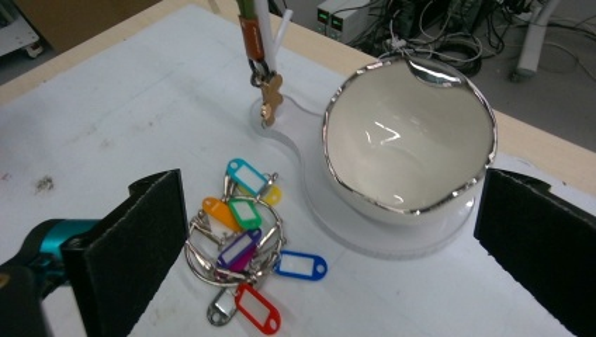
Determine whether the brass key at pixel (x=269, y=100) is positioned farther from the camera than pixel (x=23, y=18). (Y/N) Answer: N
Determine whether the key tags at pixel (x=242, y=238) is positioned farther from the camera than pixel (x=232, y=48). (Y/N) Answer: N
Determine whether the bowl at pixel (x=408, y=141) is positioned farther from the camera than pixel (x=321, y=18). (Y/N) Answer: N
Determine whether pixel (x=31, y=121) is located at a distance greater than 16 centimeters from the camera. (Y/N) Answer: Y
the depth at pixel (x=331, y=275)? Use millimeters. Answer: 259 millimeters
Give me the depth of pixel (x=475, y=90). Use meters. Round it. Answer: 0.22 meters
